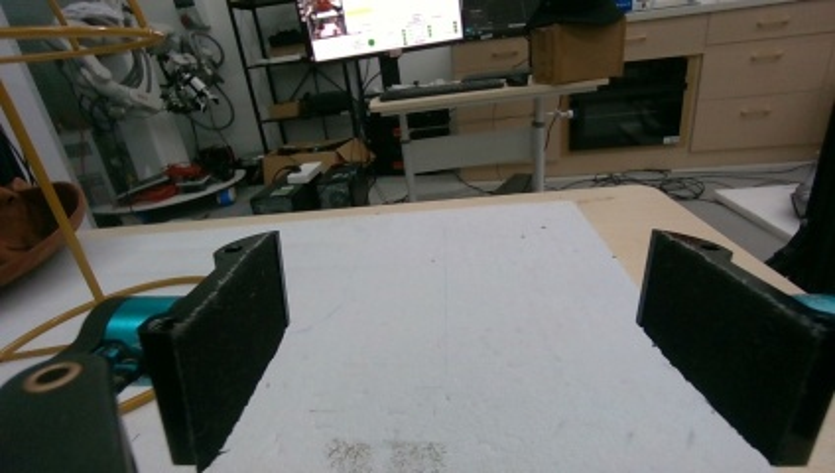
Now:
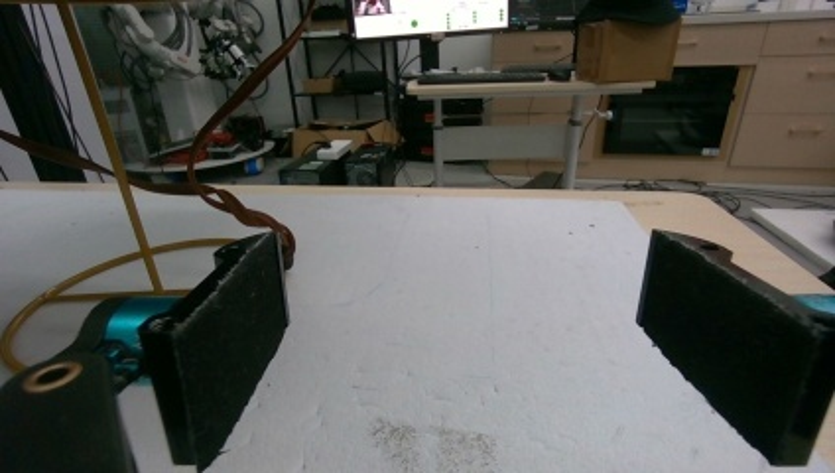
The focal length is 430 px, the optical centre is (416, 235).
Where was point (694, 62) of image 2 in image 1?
[645, 55]
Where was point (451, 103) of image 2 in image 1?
[417, 116]
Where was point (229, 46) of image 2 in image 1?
[190, 79]
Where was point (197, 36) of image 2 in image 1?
[157, 72]
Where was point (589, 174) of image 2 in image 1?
[559, 172]
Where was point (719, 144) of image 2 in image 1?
[679, 132]
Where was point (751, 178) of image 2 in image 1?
[712, 161]
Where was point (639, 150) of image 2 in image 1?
[603, 145]
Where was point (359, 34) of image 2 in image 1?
[318, 57]
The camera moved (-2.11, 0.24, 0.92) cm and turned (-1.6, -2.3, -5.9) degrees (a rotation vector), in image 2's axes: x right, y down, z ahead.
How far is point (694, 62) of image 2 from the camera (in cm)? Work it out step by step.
In image 1: (645, 55)
Lens distortion: small
Corrected for the turn = (645, 55) rotated by (1.6, 2.3, 5.9) degrees = (689, 63)
Shift in x = 689 − 694 = -5 px, too small to triangulate
Depth by eye ≈ 223.6 cm
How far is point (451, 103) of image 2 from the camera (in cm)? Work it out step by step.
In image 1: (417, 116)
Lens distortion: small
Corrected for the turn = (417, 116) rotated by (1.6, 2.3, 5.9) degrees = (447, 104)
Shift in x = 447 − 451 = -4 px, too small to triangulate
Depth by eye ≈ 267.2 cm
